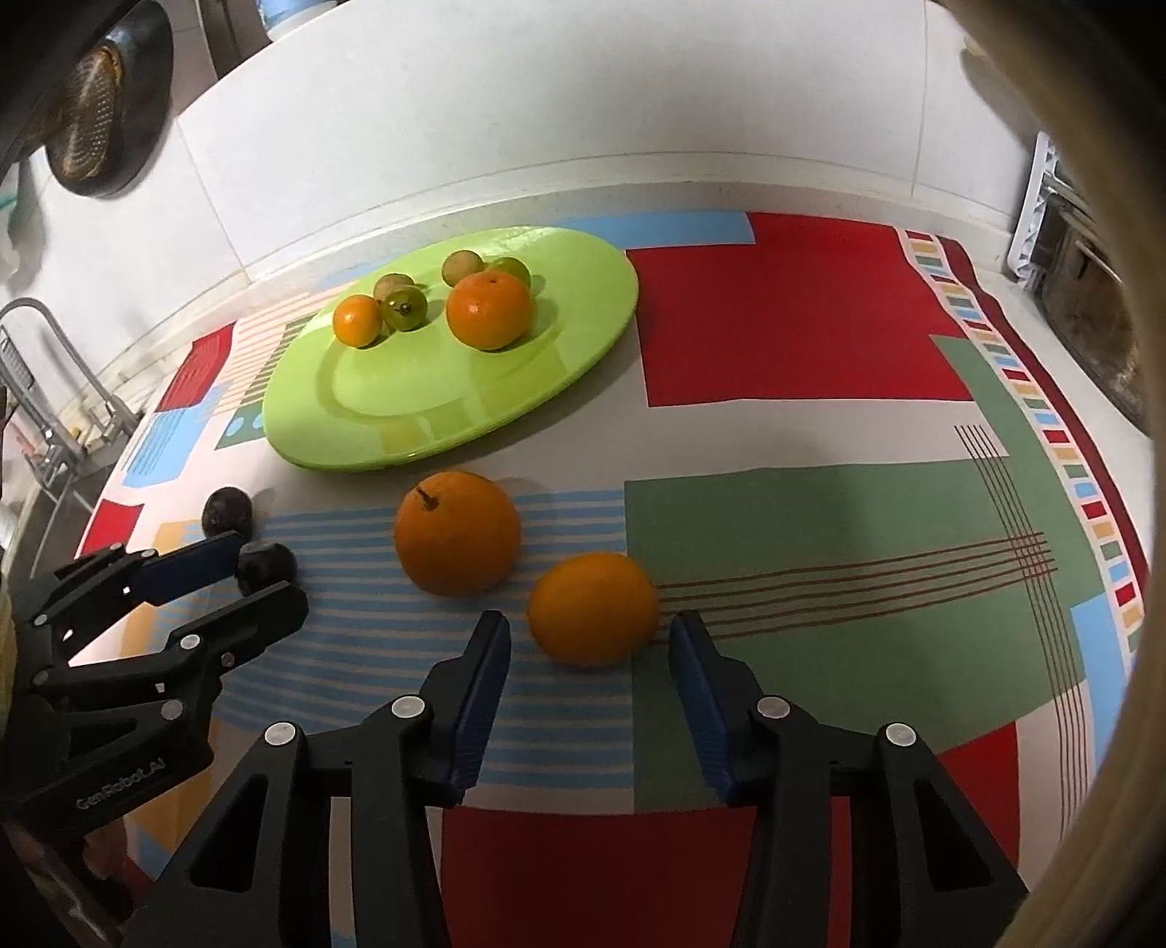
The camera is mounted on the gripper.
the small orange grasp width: 3.5cm
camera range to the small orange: 10.8cm
